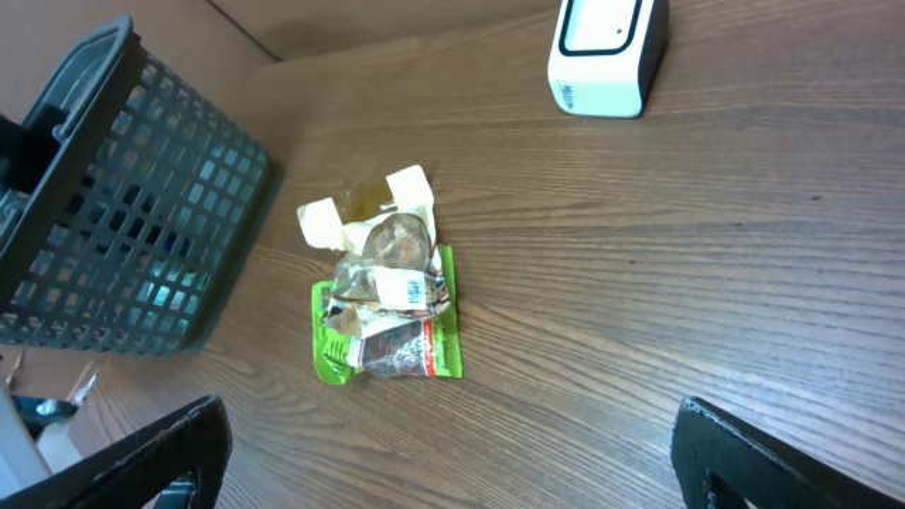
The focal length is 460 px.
Q1. Forward distance along the tool axis, fingertips to the green packet near (413, 351)? No need to be exact.
A1. 29 centimeters

Q2. Can you confirm the green packet near (413, 351) lies to the right of the end effector?
A2. no

